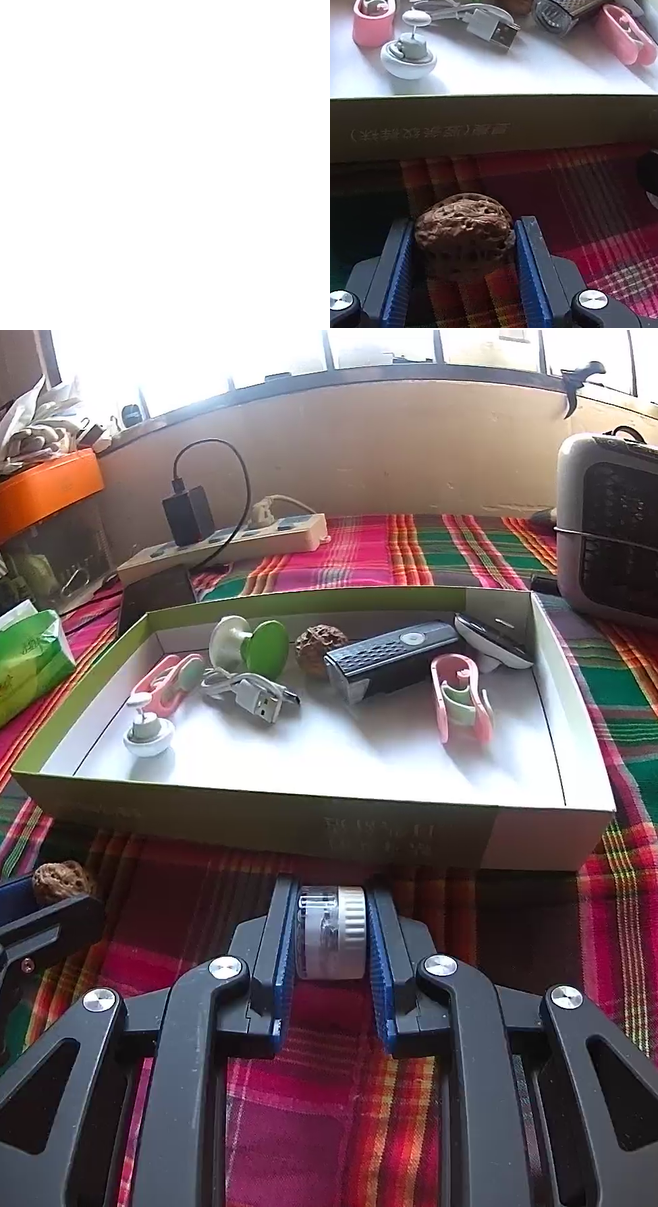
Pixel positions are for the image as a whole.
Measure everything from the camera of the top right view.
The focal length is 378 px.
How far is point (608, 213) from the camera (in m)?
0.153
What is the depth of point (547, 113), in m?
0.144
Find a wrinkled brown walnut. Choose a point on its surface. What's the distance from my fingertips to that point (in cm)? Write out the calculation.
Where the fingertips would meet: pixel (462, 230), depth ≈ 13.1 cm
Wrinkled brown walnut: pixel (463, 234), depth ≈ 10.7 cm
Ahead = object depth − fingertip depth = 10.7 − 13.1 = -2.4 cm
Right of the fingertips ≈ 0.0 cm
Down from the fingertips ≈ -0.5 cm
Distance = √(ahead² + right² + down²) = √((-2.4)² + 0.0² + (-0.5)²) = 2.5 cm
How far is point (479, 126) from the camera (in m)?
0.139
